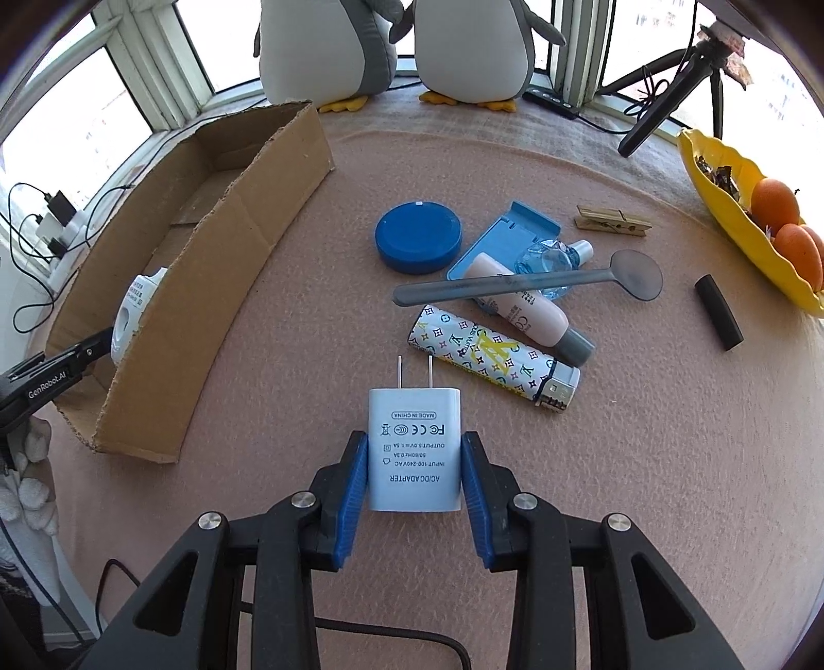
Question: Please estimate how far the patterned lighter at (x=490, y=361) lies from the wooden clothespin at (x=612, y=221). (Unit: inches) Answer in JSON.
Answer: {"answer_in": 5.3}

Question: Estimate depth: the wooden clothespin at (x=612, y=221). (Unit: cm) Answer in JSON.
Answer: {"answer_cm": 16.5}

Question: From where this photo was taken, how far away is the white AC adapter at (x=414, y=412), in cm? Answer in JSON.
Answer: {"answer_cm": 11.3}

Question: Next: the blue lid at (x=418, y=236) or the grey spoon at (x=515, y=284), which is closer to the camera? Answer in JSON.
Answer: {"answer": "grey spoon"}

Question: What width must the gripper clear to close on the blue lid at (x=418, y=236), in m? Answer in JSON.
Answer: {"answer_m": 0.049}

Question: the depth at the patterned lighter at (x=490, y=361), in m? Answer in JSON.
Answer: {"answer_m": 0.138}

